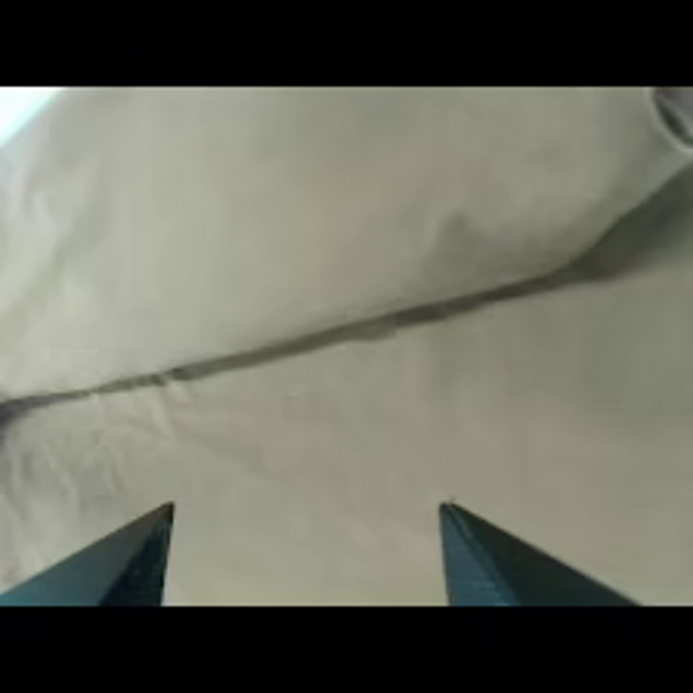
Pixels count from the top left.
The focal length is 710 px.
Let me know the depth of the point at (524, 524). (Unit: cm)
22.6 cm.

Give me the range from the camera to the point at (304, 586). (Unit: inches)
12.5 in.

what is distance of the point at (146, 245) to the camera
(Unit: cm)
34.6 cm.

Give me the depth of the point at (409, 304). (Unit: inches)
9.4 in.

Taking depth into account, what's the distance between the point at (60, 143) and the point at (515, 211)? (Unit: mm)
274 mm.

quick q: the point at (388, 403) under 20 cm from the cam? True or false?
False.

